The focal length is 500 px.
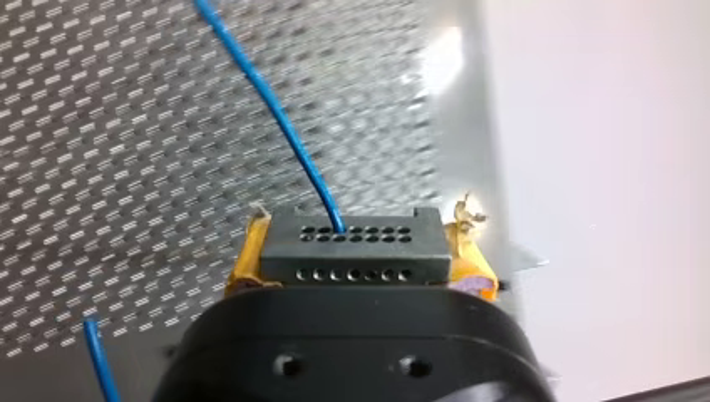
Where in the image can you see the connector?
[350,247]

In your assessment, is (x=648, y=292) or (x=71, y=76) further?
(x=648, y=292)

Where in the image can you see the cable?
(287,126)

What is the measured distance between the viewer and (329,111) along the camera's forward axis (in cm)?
40.8

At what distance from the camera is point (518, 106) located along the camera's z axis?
0.428 metres

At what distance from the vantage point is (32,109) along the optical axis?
38.7 cm

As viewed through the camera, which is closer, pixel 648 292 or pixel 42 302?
pixel 42 302

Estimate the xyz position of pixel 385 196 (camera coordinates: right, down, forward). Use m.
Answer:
(0.027, -0.008, 0.415)

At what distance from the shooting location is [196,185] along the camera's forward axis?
39.9cm

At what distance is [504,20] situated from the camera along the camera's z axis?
424 millimetres

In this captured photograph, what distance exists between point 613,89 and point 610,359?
24.0cm

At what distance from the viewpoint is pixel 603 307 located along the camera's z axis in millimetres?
451

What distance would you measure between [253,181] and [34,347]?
0.212m

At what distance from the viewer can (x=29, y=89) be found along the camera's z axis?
386mm

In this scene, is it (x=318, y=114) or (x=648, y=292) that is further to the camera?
(x=648, y=292)

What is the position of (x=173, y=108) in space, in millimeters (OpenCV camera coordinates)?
(-142, -78, 396)

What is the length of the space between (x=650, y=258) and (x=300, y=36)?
362 millimetres

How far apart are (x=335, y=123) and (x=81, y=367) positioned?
0.278m

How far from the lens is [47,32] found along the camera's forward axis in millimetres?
386
